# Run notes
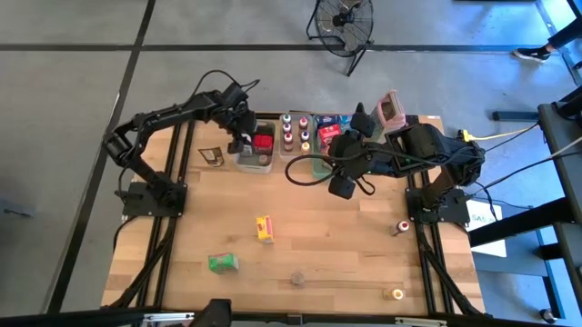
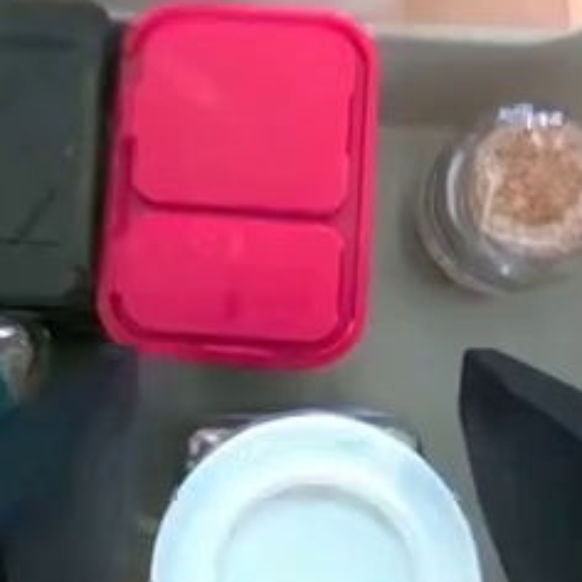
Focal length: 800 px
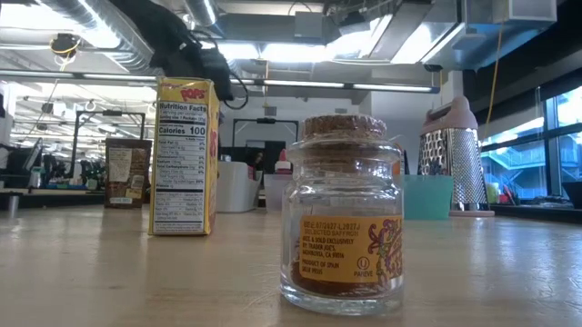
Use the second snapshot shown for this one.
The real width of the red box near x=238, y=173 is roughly 4.7 cm.
